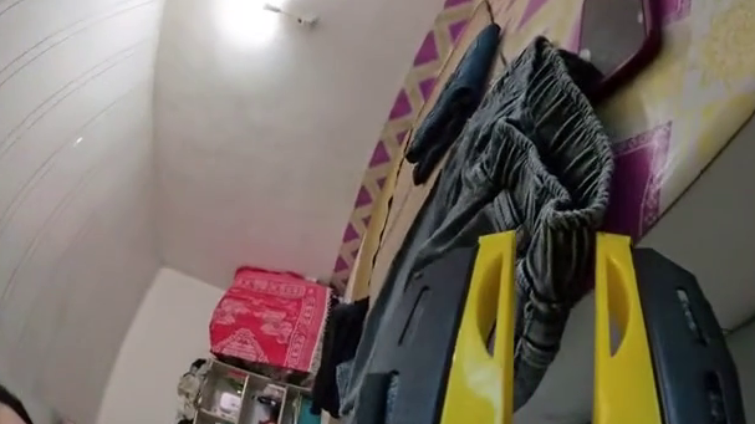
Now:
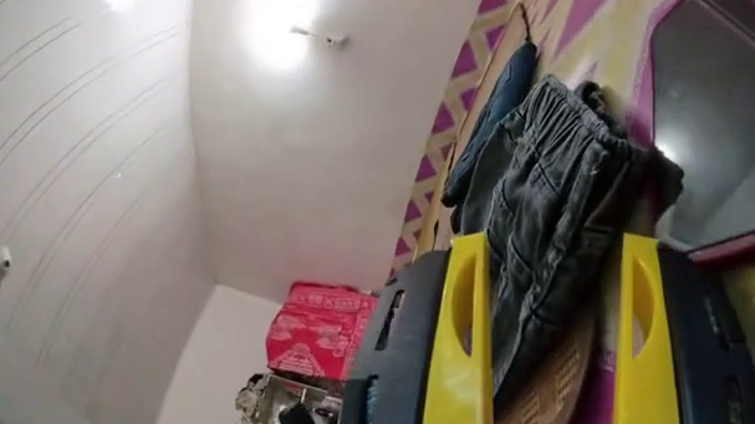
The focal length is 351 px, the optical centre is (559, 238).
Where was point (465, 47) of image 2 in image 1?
[429, 38]
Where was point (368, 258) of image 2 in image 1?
[316, 243]
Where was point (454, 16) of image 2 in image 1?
[420, 7]
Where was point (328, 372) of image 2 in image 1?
[272, 358]
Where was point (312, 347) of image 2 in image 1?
[256, 333]
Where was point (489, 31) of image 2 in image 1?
[452, 24]
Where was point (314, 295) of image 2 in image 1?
[259, 280]
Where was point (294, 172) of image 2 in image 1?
[250, 150]
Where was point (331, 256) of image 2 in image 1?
[280, 240]
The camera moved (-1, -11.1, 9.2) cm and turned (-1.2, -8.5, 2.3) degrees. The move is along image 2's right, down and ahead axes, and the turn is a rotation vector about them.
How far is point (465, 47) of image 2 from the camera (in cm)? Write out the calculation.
Same point in image 1: (429, 38)
Lens distortion: too large to triangulate
Depth ≈ 182.8 cm
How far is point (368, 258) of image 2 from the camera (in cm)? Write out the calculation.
Same point in image 1: (316, 243)
Lens distortion: too large to triangulate
Depth ≈ 287.9 cm
